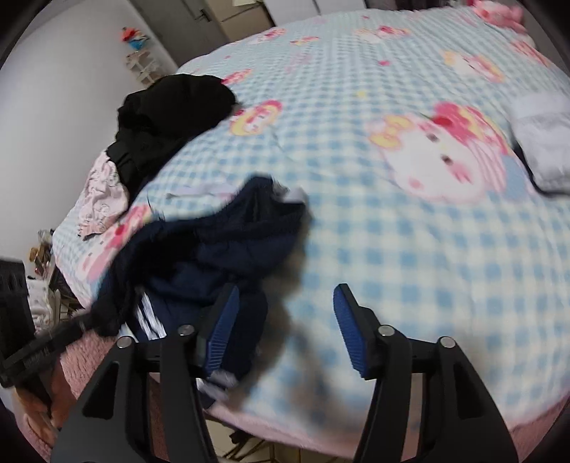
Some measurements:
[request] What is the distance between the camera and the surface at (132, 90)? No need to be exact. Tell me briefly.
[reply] The depth is 166 cm.
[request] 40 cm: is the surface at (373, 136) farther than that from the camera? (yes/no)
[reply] no
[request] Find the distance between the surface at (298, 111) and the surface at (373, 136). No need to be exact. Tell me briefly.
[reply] Straight line: 14 cm.
